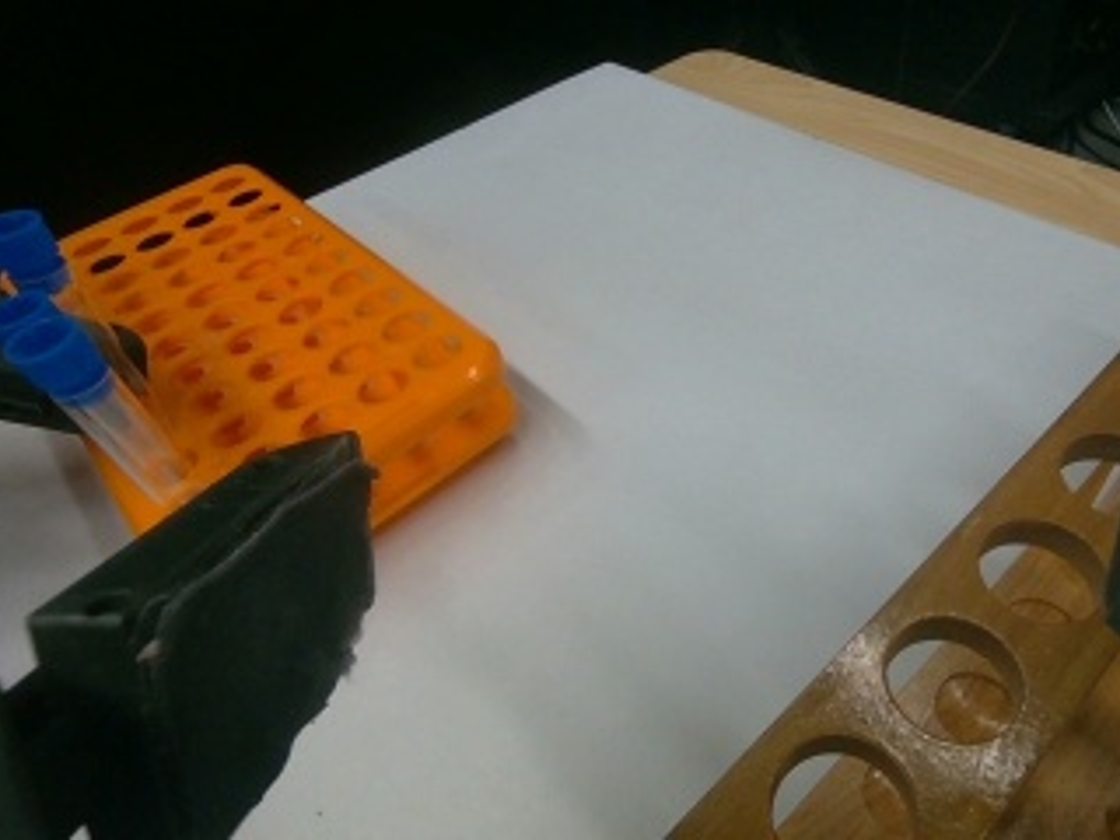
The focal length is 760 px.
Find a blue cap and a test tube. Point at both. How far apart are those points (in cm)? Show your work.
Blue cap: pixel (15, 239), depth ~ 19.8 cm
Test tube: pixel (50, 351), depth ~ 17.8 cm
Gap in the image plane ~ 4.0 cm
Depth gap = 19.8 - 17.8 = 2.0 cm
Distance = sqrt(gap in the image plane**2 + depth gap**2) = sqrt(4.0**2 + 2.0**2) = 4.5 cm
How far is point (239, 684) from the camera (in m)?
0.063
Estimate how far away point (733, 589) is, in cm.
24.4
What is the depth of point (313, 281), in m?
0.309
